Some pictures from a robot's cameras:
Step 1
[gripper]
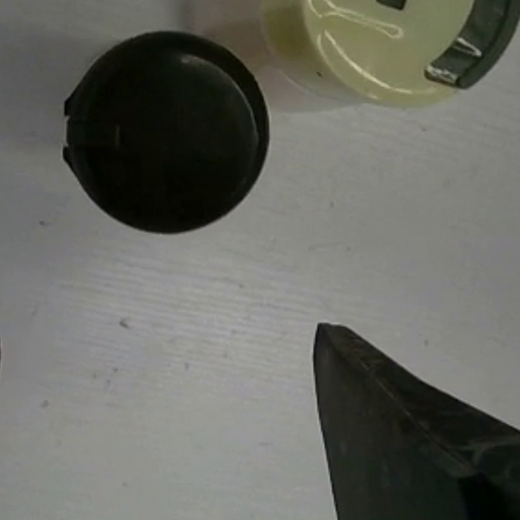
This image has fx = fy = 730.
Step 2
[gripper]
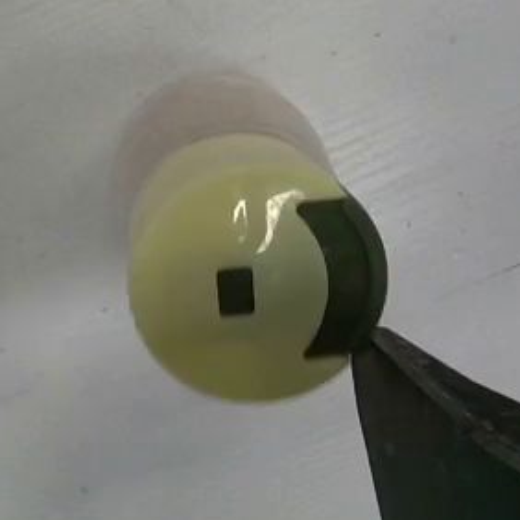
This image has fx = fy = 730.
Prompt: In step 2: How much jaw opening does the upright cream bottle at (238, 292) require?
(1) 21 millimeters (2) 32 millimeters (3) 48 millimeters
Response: 3

